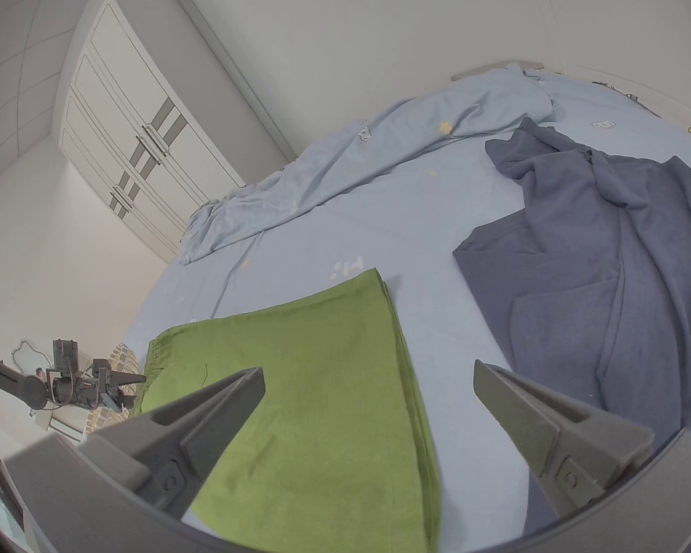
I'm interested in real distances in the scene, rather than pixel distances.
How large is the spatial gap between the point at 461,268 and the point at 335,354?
156mm

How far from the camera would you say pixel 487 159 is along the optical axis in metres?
0.307

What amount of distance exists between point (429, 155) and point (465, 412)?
1.456 ft

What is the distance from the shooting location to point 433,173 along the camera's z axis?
356mm

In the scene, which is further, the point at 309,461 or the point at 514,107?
the point at 514,107

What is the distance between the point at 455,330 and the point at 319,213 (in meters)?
0.377

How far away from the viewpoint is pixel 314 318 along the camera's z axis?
277 mm

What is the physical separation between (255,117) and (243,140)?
0.887 feet

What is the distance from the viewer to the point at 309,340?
25.8 cm

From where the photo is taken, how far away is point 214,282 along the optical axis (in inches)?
21.35

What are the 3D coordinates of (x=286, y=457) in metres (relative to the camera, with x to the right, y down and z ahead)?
(-0.057, 0.168, 0.178)

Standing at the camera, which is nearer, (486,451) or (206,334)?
(486,451)

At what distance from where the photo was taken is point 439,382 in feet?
0.545

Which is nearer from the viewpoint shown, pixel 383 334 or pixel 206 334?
pixel 383 334

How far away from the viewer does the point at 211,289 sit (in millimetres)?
520

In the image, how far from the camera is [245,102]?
3.905ft

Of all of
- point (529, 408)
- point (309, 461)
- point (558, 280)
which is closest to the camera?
point (529, 408)

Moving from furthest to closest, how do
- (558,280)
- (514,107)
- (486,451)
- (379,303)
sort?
(514,107) > (379,303) > (558,280) > (486,451)

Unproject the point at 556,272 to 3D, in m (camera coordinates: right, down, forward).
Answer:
(0.182, 0.000, 0.148)

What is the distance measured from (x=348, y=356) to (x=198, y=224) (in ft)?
3.472

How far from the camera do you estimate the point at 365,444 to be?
15.7 cm

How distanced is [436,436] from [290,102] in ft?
5.484

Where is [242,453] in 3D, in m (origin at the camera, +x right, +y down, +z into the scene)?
(-0.112, 0.189, 0.196)
